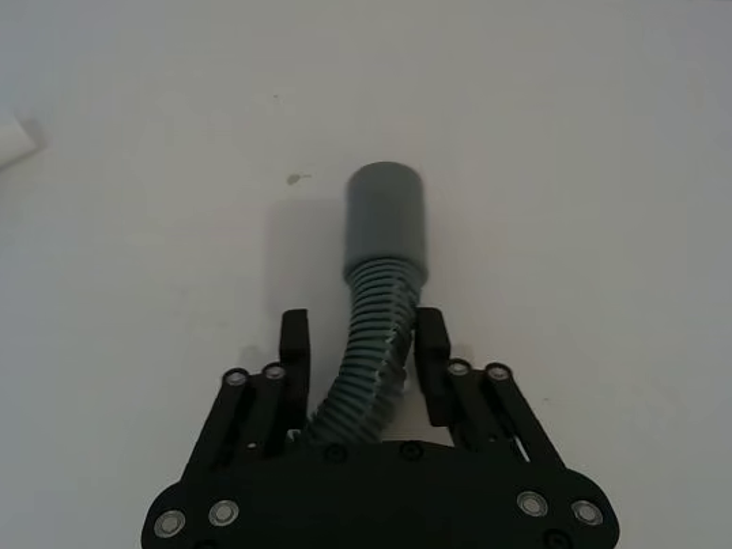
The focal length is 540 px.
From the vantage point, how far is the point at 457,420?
0.489 ft

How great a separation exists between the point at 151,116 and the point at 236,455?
6.25 inches

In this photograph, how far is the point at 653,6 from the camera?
0.796ft

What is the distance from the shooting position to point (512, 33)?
9.35 inches

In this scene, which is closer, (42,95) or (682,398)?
(682,398)

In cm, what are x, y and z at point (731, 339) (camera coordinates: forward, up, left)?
(17.3, -2.0, -11.5)

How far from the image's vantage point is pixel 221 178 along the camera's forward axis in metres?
0.207

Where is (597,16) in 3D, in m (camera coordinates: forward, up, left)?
(0.241, 0.116, -0.104)

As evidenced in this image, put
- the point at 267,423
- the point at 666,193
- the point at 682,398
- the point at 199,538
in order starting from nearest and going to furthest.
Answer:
the point at 199,538
the point at 267,423
the point at 682,398
the point at 666,193

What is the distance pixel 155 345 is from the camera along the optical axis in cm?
17.7

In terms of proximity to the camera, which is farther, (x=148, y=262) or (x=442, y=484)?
(x=148, y=262)

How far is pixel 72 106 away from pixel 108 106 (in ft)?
0.054

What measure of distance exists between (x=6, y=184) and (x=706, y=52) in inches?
11.66

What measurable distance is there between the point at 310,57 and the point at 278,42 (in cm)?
1.9

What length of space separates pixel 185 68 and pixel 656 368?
221 millimetres

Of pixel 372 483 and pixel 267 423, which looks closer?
pixel 372 483

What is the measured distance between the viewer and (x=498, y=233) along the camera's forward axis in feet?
0.630

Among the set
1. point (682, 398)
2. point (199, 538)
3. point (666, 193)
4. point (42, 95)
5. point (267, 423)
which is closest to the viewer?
point (199, 538)

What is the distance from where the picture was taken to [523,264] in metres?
0.186

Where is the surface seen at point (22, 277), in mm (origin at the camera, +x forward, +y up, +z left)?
(189, -1, 126)

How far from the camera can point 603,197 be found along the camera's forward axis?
19.8cm

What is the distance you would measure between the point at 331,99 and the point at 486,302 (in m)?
0.108

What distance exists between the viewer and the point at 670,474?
0.155 m
